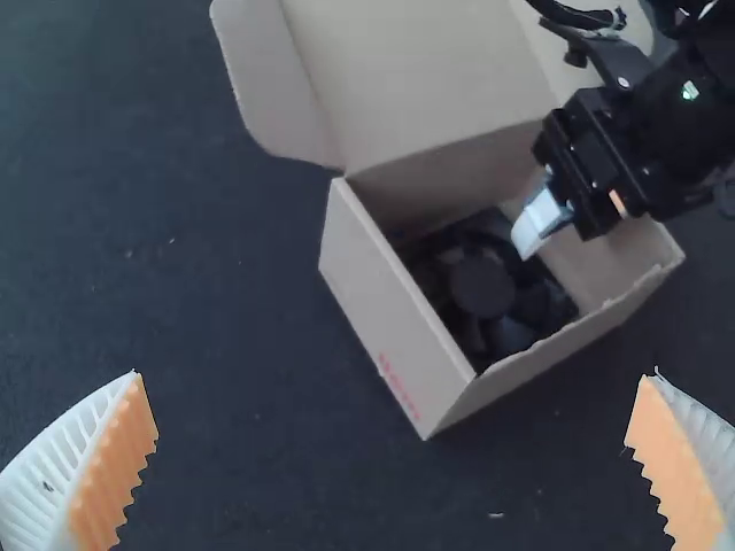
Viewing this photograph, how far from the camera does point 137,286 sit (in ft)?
1.272

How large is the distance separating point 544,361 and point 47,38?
0.549 m

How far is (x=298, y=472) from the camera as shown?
34.6cm

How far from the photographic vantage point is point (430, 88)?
34.4cm

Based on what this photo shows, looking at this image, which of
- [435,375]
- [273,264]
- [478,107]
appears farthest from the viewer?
[273,264]

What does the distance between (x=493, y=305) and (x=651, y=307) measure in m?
0.140

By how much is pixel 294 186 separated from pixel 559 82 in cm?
19.8

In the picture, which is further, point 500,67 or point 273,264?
point 273,264

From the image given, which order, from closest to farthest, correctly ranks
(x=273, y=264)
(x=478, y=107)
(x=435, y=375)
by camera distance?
1. (x=435, y=375)
2. (x=478, y=107)
3. (x=273, y=264)

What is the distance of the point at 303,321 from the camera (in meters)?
0.393

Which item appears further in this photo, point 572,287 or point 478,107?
point 572,287

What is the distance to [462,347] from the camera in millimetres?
393

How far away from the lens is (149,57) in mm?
494

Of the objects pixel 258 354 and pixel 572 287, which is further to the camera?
pixel 572 287

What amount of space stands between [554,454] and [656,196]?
183mm

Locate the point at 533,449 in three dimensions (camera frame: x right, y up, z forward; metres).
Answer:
(0.085, -0.100, 0.372)

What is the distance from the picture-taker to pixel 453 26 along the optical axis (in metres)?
0.354

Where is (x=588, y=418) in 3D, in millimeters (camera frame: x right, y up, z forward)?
(125, -85, 387)

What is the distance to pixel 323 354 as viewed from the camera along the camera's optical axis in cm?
38.5

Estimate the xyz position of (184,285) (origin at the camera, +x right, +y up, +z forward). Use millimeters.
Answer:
(-138, 1, 394)

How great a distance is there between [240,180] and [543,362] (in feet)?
0.802

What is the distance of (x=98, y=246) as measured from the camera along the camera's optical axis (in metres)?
0.398

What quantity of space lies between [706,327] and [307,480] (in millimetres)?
315
